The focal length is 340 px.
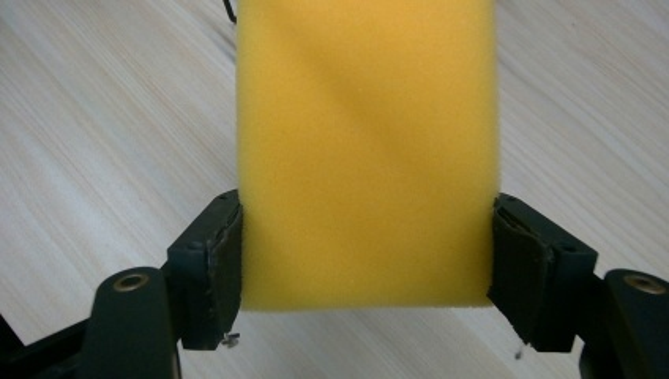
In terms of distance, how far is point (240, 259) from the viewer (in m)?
0.09

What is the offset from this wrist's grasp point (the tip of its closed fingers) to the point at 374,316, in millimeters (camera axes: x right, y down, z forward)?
(16, 71, 96)

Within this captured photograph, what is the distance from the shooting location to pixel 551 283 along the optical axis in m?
0.07

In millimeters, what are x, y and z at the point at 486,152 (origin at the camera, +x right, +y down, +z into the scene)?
(40, -10, 89)

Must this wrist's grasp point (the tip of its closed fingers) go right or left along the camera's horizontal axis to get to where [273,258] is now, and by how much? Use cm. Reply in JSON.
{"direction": "left", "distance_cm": 2.5}

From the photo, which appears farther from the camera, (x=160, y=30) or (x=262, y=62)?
(x=160, y=30)

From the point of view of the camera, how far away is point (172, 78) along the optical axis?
0.787 feet

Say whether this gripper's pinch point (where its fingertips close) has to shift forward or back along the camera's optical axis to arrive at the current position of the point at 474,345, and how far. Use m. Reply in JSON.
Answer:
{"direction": "forward", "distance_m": 0.096}

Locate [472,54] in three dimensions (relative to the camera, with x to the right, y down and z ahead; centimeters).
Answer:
(3.6, -3.5, 8.9)

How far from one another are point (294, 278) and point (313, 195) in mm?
22

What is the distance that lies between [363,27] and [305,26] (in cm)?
1.5

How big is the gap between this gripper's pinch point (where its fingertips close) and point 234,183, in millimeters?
134

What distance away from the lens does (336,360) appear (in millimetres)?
201

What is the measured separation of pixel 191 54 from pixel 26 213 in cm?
14.7

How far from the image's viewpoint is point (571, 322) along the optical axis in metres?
0.07

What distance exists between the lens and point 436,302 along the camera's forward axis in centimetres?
9.0

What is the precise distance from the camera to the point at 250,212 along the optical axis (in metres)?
0.09

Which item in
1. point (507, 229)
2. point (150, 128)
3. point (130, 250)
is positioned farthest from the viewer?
point (150, 128)

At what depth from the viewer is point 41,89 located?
23.2cm

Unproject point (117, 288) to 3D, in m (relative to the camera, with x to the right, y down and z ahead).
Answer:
(-0.040, 0.018, 0.063)

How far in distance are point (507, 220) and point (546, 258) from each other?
0.02 meters

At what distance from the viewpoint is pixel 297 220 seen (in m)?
0.09

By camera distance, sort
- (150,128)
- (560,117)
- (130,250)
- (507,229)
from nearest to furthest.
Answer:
(507,229) → (130,250) → (150,128) → (560,117)

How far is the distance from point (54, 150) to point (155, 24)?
11.2cm

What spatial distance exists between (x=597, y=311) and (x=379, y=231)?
47 millimetres

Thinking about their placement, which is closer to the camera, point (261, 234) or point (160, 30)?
point (261, 234)
